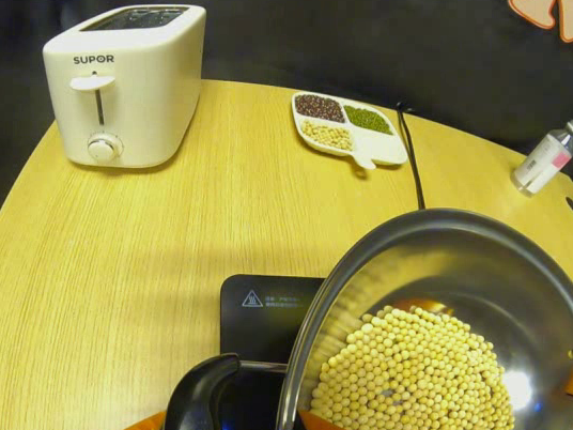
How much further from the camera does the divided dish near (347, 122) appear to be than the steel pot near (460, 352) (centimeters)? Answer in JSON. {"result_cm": 26.5}
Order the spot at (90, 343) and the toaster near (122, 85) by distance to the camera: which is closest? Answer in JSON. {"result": "spot at (90, 343)"}
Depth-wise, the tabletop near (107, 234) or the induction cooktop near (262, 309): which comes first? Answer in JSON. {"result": "induction cooktop"}
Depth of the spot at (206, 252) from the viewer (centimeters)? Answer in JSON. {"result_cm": 27.9}
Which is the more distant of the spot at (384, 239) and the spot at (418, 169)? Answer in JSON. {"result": "spot at (418, 169)"}
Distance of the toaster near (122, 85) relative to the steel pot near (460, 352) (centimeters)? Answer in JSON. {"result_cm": 33.4}
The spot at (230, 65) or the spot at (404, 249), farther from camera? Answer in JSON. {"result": "spot at (230, 65)"}
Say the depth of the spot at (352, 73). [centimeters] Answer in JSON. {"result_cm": 55.5}
